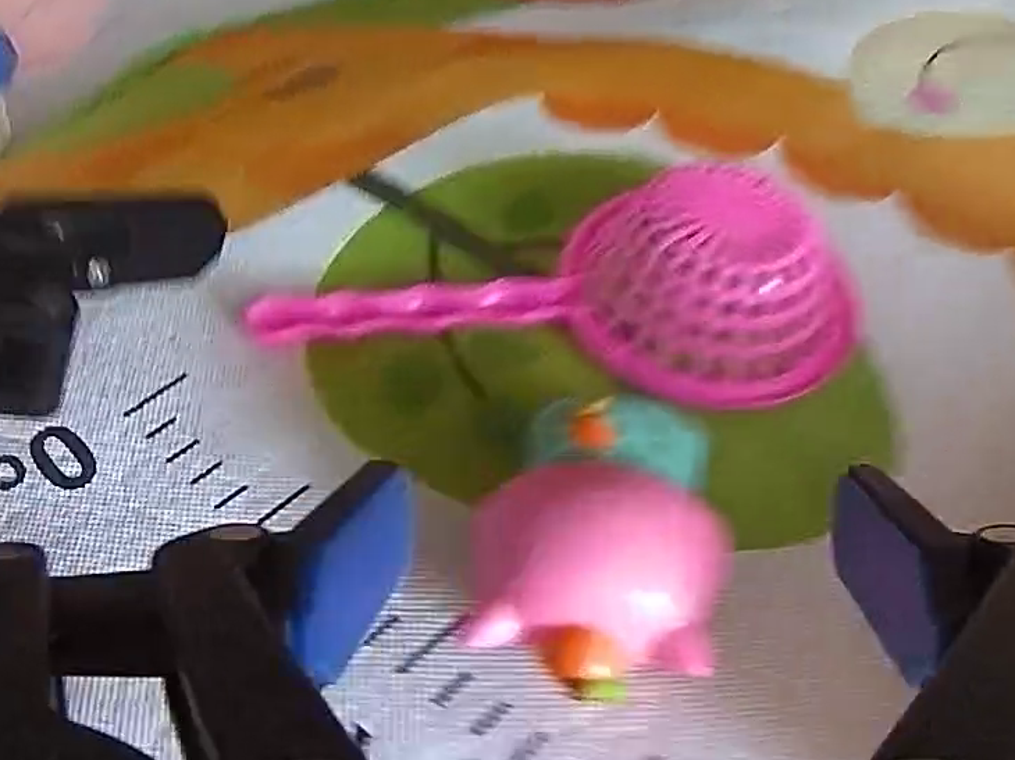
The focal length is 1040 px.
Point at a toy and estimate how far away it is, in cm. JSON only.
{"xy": [599, 556], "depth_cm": 18.4}
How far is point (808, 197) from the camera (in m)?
0.32
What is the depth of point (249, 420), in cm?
24.1
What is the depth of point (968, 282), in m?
0.30
